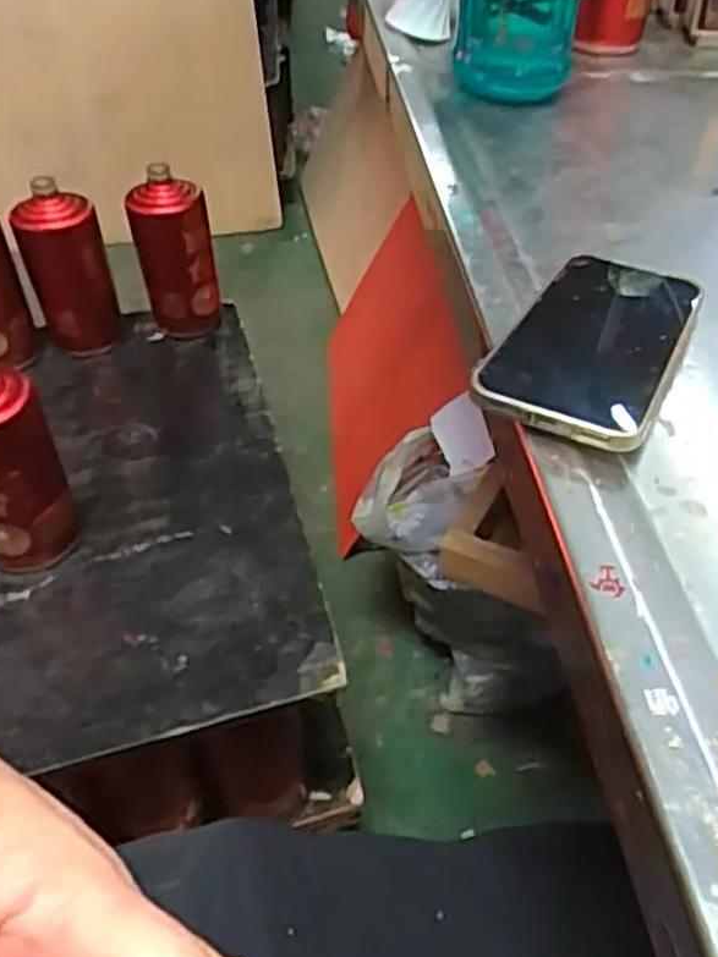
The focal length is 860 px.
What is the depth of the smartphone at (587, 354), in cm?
40.7
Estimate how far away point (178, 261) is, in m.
0.909
